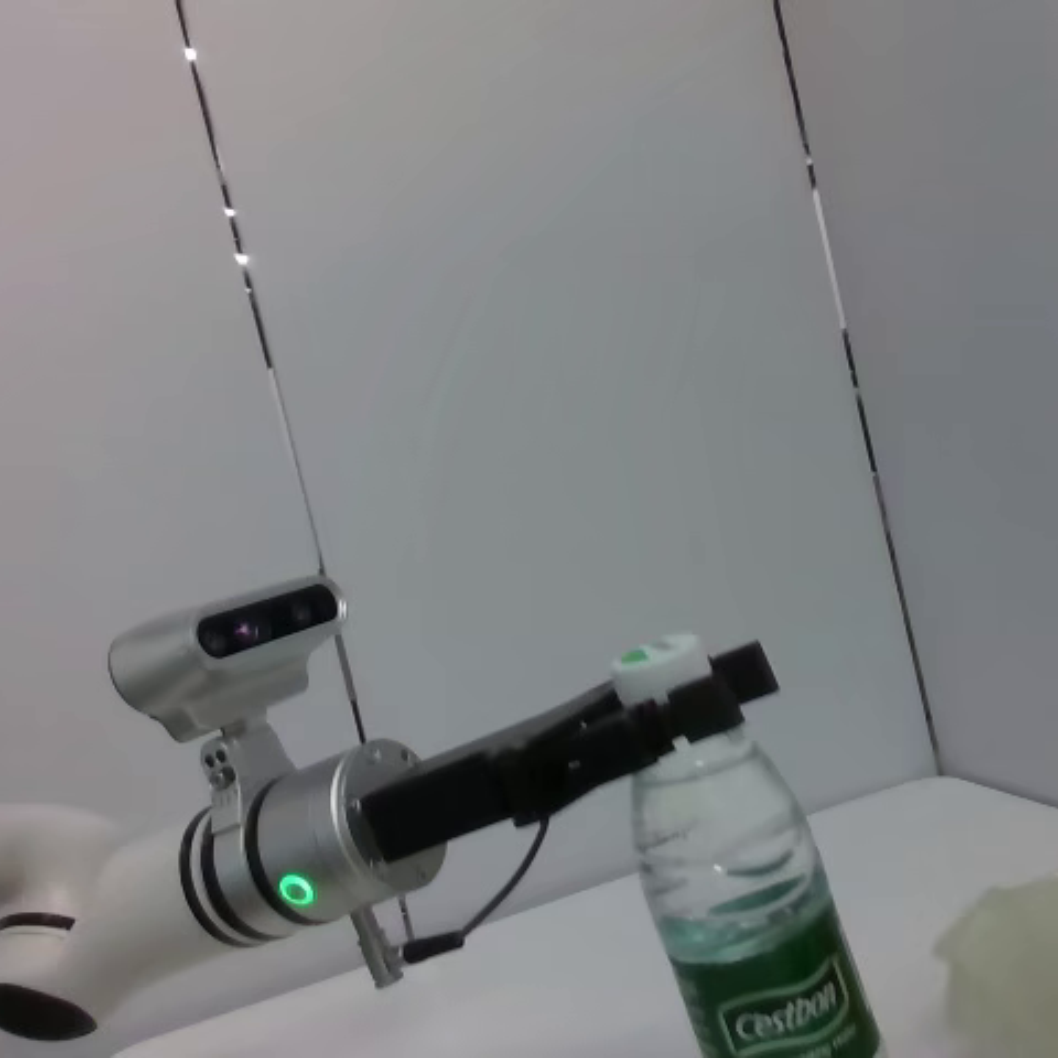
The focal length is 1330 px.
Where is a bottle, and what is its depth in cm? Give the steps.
Position in the image: (732, 865)
Edge pixels: (662, 939), (828, 884)
Span in the image = sqrt((828 - 662)**2 + (939 - 884)**2) = 175 px
Actual span ~ 5.7 cm
Distance = focal length * actual span / span in the image = 1330 * 5.7 / 175 = 43.3 cm
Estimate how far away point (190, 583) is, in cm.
84.5
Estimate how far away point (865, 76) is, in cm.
87.7
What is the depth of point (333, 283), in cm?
87.0
